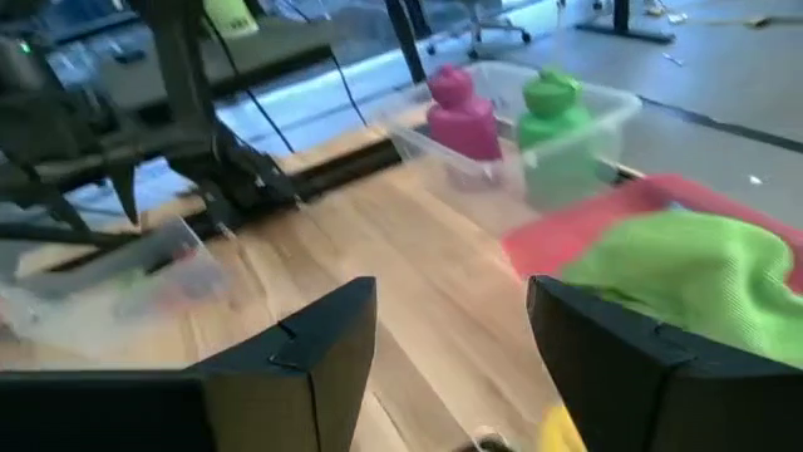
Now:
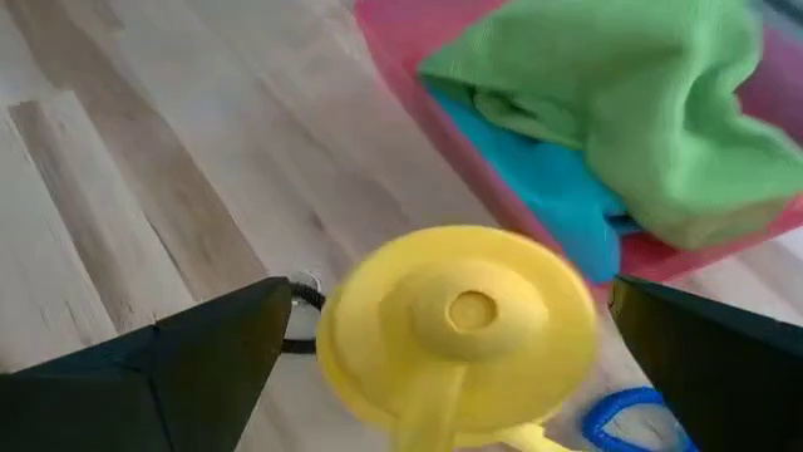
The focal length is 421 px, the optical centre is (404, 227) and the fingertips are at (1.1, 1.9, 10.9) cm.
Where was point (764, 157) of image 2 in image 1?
out of view
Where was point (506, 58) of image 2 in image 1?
[612, 270]
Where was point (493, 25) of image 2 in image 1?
[599, 253]
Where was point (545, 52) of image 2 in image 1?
[635, 265]
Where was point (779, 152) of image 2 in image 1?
out of view
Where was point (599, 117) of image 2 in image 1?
[687, 301]
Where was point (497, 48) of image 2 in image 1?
[605, 265]
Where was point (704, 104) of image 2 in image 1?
[763, 290]
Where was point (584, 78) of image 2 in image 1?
[668, 279]
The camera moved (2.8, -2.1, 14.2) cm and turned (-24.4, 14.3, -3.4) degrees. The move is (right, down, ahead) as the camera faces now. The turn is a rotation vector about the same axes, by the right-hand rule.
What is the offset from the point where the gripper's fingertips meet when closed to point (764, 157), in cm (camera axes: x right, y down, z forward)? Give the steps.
In image 1: out of view, so can't triangulate
Depth ≈ 21.5 cm
Right of the camera ≈ 18.8 cm
Down from the camera ≈ -3.6 cm
From the fingertips = (right, down, depth) − fingertips = (18.8, -3.6, 21.5) − (1.1, 1.9, 10.9) = (17.7, -5.5, 10.6) cm
Would closing now pinch that exact spot? no
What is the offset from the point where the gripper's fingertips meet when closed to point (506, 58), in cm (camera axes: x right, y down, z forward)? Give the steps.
In image 1: (612, 270)
Lens distortion: small
Corrected for the turn = (612, 270) rotated by (24.4, -14.3, 3.4) degrees = (501, 98)
Shift in y = 98 − 58 = 40 px
Pixels from centre = 98 − 227 = -129 px
Depth = (focal length × move down − pixels from centre × move ahead) ÷ shift = (421 × (-2.1) − (-129) × 14.2) ÷ 40 = (-884.1 − (-1831.8)) ÷ 40 = 947.7 ÷ 40 = 23.7 cm
Right of the camera ≈ 5.8 cm
Down from the camera ≈ -9.6 cm
From the fingertips = (right, down, depth) − fingertips = (5.8, -9.6, 23.7) − (1.1, 1.9, 10.9) = (4.7, -11.5, 12.8) cm
Would closing now pinch that exact spot? no
